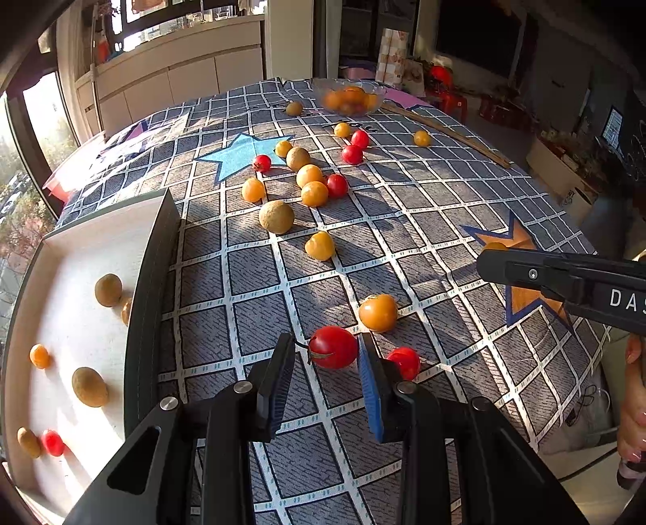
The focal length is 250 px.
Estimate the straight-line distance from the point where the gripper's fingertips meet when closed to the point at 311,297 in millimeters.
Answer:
36

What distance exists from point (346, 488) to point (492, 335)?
0.440ft

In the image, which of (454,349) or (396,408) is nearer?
(396,408)

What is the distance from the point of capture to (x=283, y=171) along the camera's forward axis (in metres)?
0.24

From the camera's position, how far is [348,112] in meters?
0.34

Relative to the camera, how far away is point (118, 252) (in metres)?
0.17

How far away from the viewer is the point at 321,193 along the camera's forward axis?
20.0 centimetres

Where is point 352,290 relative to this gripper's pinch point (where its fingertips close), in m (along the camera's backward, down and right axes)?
(-0.033, -0.025, 0.018)

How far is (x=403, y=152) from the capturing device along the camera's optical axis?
27.9 centimetres

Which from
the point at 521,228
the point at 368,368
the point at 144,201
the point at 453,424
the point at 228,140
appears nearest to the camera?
the point at 453,424

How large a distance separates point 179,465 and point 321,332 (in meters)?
0.09

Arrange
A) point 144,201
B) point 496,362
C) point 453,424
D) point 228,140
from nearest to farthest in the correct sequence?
point 453,424 → point 496,362 → point 144,201 → point 228,140

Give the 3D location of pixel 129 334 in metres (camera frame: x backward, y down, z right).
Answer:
(-0.100, 0.031, -0.104)

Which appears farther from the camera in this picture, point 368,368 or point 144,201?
point 144,201

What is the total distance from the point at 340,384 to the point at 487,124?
3363 mm

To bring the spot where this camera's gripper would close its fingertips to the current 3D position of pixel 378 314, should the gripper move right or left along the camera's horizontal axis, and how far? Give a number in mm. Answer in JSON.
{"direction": "right", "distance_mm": 30}

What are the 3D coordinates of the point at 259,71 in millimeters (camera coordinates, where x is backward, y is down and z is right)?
(-1109, -1254, -406)

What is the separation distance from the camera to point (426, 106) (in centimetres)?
42.5

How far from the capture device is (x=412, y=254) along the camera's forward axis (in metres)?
0.18

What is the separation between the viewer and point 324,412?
120mm

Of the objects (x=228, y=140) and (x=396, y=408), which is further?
(x=228, y=140)

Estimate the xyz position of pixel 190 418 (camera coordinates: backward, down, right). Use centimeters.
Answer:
(-6.5, 4.8, -4.5)

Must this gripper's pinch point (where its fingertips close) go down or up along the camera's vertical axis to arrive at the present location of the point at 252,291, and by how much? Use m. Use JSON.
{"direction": "up", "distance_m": 0.024}

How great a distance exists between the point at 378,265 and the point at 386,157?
6.40 inches

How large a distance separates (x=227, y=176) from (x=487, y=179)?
0.33m

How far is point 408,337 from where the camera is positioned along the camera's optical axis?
0.14m

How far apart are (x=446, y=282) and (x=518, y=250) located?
0.07m
